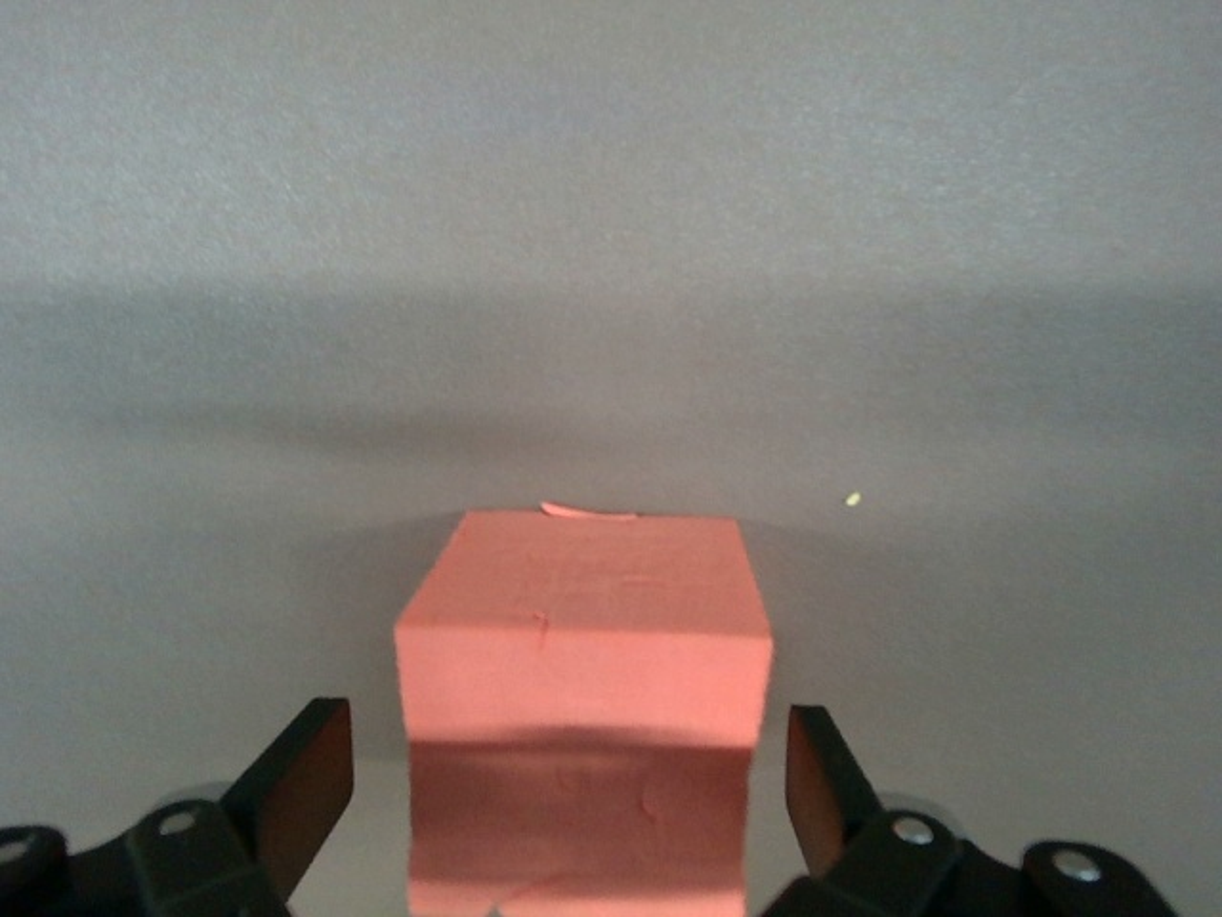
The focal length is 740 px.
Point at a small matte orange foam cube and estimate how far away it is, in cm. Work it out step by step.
Pixel: (587, 658)
Endpoints: (405, 714), (760, 714)
Size in the image = 760 - 405 = 355 px
Real size: about 5.7 cm
Distance = focal length * real size / size in the image = 740 * 5.7 / 355 = 11.9 cm
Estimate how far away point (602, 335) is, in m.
0.160
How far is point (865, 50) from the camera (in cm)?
14.5
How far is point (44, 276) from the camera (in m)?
0.160
